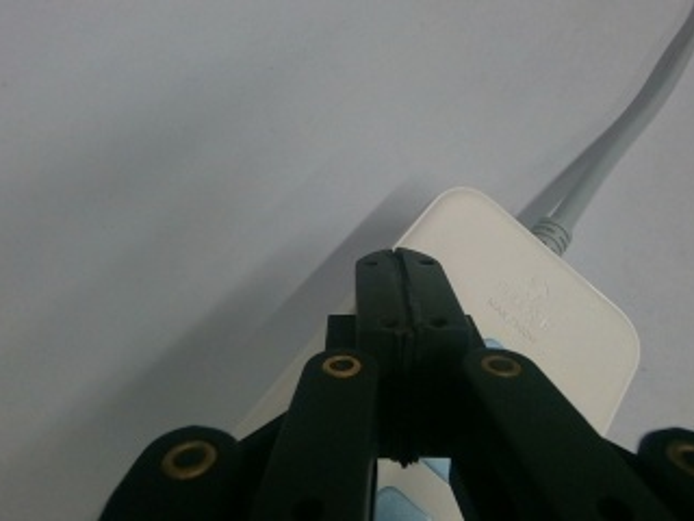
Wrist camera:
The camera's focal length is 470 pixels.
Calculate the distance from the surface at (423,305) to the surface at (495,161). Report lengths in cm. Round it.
10 centimeters

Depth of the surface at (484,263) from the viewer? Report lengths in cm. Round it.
12 centimeters

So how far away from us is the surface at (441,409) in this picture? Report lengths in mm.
79 millimeters

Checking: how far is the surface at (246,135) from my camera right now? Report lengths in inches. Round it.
6 inches

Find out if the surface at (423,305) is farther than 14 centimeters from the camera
no

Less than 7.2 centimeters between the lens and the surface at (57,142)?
no

